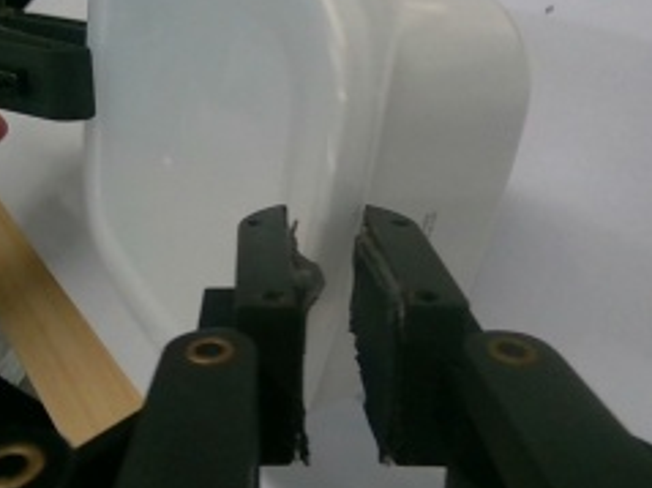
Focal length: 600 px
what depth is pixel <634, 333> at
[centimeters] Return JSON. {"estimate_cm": 15.8}
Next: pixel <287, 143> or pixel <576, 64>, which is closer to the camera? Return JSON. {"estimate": "pixel <287, 143>"}
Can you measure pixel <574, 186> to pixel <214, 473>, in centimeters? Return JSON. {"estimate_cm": 15.8}
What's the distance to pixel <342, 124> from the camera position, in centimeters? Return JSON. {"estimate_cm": 9.6}
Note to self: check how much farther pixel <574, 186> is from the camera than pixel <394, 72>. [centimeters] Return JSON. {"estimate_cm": 7.6}
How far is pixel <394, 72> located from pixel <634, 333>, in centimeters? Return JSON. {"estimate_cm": 10.0}
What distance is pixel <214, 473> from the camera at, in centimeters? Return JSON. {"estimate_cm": 5.1}
